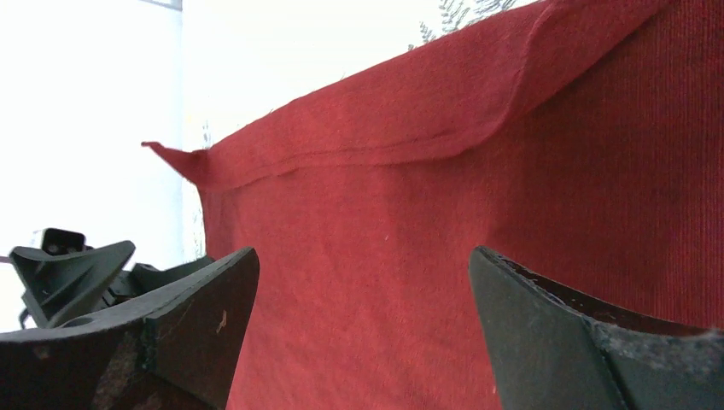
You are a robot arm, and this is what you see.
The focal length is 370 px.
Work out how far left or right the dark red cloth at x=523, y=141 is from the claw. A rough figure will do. right 0.06m
